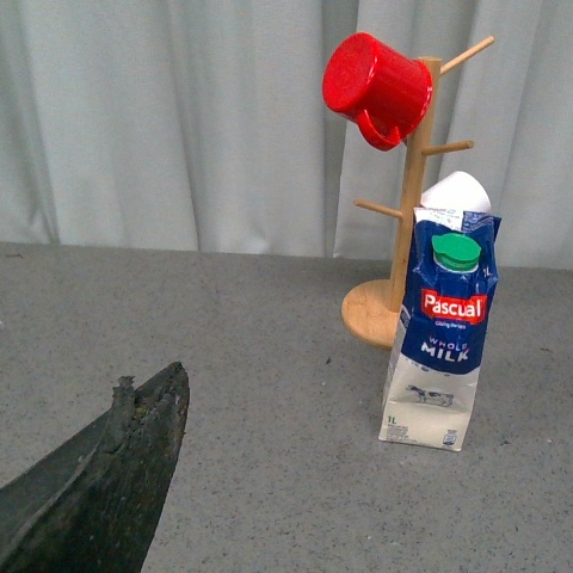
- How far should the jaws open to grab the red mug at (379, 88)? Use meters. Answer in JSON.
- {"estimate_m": 0.092}
